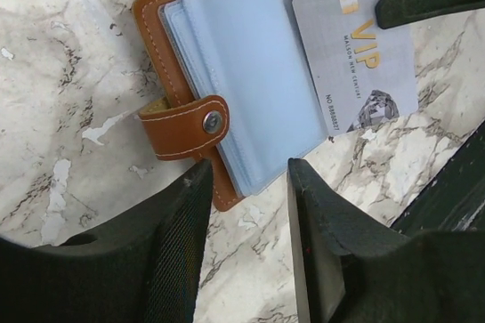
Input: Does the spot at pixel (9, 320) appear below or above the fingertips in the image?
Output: The spot at pixel (9, 320) appears below the fingertips in the image.
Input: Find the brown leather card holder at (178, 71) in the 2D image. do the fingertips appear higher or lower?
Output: The fingertips are lower in the 2D image.
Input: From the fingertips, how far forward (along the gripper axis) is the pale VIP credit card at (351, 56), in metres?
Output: Approx. 0.072 metres.
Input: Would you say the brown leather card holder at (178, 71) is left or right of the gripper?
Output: That's left.
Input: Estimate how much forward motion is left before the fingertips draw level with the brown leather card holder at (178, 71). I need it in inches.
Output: It's 1.6 inches.
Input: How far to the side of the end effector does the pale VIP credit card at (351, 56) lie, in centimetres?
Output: It's 5.1 centimetres right.
